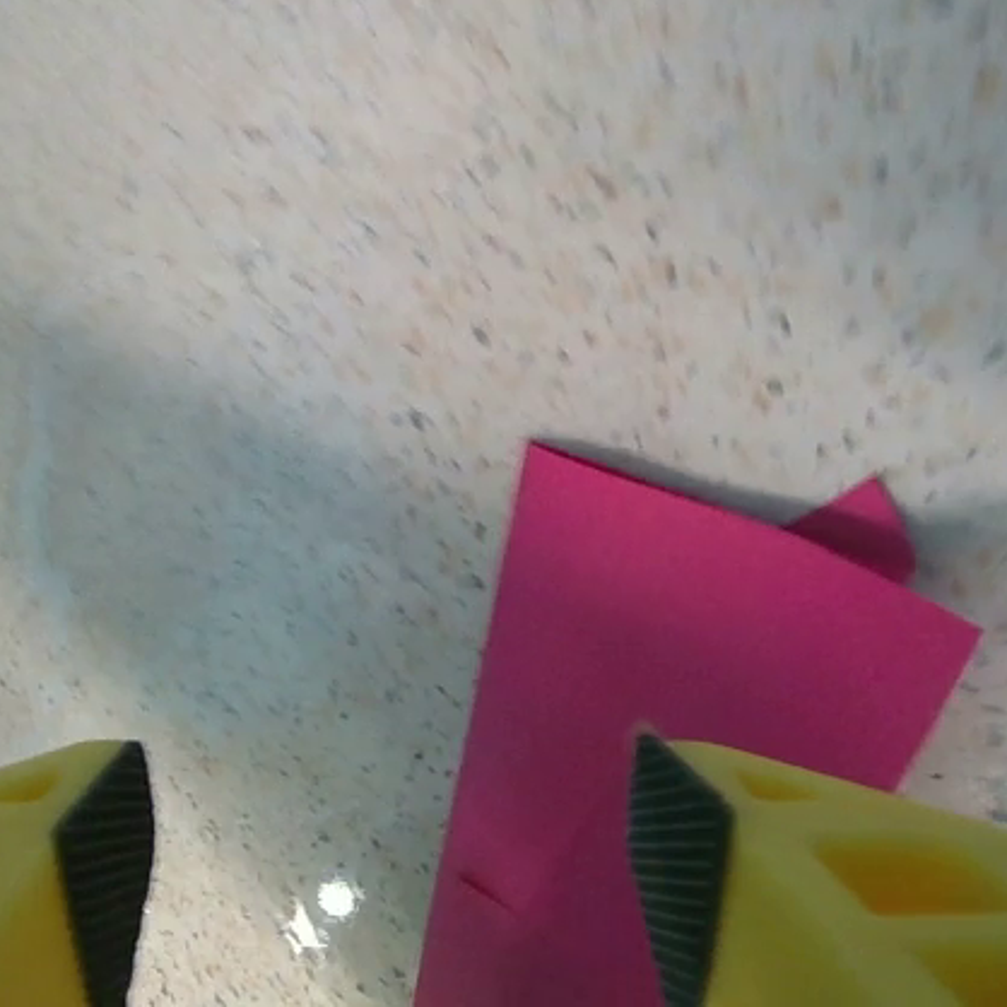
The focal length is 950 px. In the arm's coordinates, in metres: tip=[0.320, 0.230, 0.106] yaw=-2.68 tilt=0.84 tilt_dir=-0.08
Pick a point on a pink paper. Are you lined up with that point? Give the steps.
Pink paper: at (668, 610)
Going straight down, the gripper lands at: (772, 615)
Gap right in the picture ≈ -0.020 m
Gap up in the picture ≈ -0.002 m
Picture right, in the arm's axes = (cos(yaw), sin(yaw)) = (cos(-2.68), sin(-2.68)) = (-0.895, -0.445)
Picture up, in the arm's axes = (-sin(yaw), cos(yaw)) = (0.445, -0.895)
Move = gap right × picture right + gap up × picture up = -0.020 × (-0.895, -0.445) + (-0.002) × (0.445, -0.895) = (0.017, 0.011) m
Goal = tip + move = (0.320, 0.230) + (0.017, 0.011) = (0.337, 0.241) m
Length of the move = √(0.017² + 0.011²) = 0.02025 m
Lined up (within 0.02 m)? 0.02025 ≥ 0.02, so no
